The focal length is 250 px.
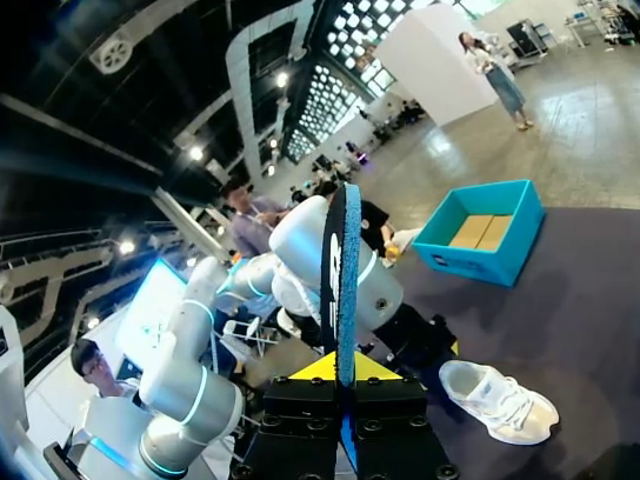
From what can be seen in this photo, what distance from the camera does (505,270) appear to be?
1.600 ft

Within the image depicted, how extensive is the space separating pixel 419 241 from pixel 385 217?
1.165 m

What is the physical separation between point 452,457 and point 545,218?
2.358ft

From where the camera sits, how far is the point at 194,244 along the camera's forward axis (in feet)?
21.179

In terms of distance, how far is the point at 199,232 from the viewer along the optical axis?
6112mm

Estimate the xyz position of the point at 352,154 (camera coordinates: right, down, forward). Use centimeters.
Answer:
(95.1, -265.9, 732.6)

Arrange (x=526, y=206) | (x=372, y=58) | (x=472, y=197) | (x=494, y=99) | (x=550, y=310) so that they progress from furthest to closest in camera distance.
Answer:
1. (x=372, y=58)
2. (x=494, y=99)
3. (x=472, y=197)
4. (x=526, y=206)
5. (x=550, y=310)

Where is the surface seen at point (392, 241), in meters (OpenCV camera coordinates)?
(0.544, 0.009, 1.813)

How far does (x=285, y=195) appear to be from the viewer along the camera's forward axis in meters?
7.364

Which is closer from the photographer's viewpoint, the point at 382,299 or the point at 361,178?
the point at 382,299

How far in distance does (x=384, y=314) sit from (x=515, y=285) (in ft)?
1.507

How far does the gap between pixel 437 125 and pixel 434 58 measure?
2033 millimetres

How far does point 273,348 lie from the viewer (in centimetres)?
359.8

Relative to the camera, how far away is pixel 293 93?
693.7 cm

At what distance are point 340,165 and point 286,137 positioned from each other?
6.820ft

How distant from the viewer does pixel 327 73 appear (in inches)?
252.45

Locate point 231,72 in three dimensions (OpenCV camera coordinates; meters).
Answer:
(-1.974, -3.580, 4.149)

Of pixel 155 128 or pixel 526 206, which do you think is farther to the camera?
pixel 155 128

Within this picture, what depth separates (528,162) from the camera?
6.244 ft

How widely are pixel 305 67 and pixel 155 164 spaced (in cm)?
486.2

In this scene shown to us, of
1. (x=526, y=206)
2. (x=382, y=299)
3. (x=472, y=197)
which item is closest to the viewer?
(x=382, y=299)

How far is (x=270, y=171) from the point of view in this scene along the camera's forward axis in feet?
24.817
